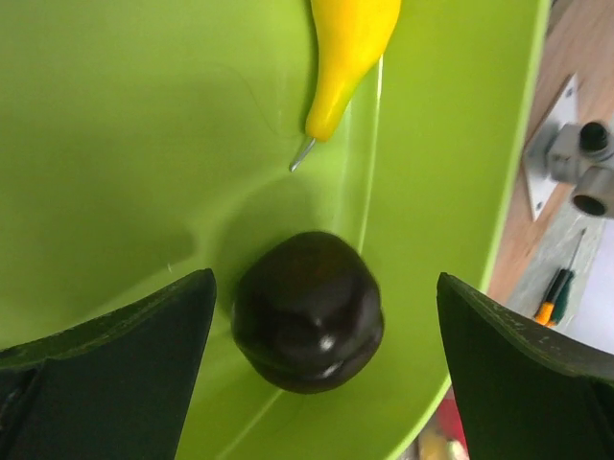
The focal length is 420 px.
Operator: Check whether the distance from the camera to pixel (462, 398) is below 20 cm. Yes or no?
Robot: Yes
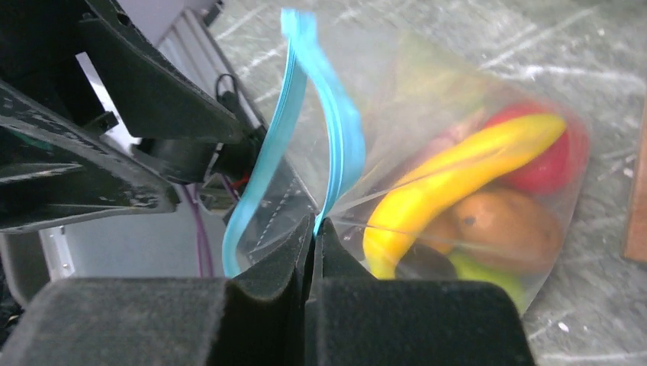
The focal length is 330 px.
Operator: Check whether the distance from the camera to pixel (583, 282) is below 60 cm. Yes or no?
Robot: Yes
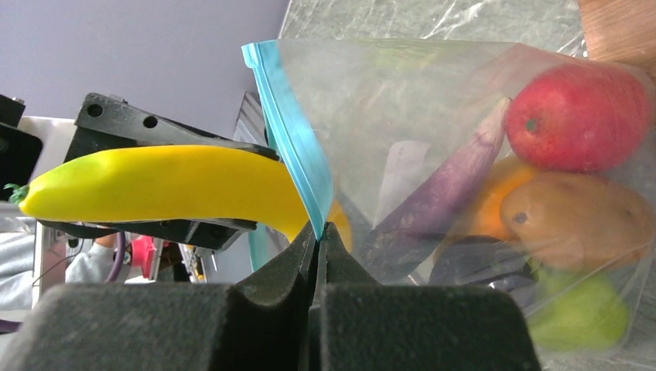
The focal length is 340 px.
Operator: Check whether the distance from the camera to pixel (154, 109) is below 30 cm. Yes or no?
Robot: No
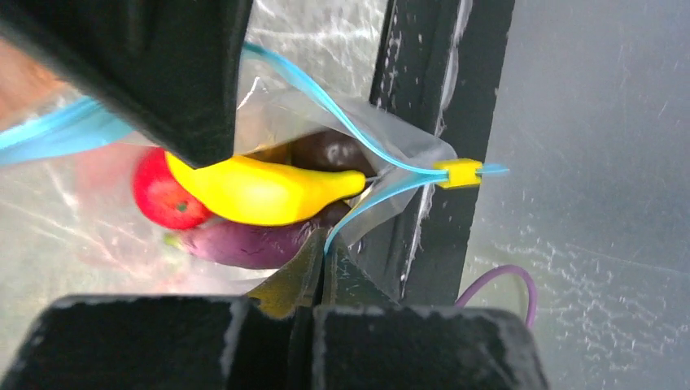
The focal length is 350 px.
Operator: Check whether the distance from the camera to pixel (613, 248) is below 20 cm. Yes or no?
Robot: No
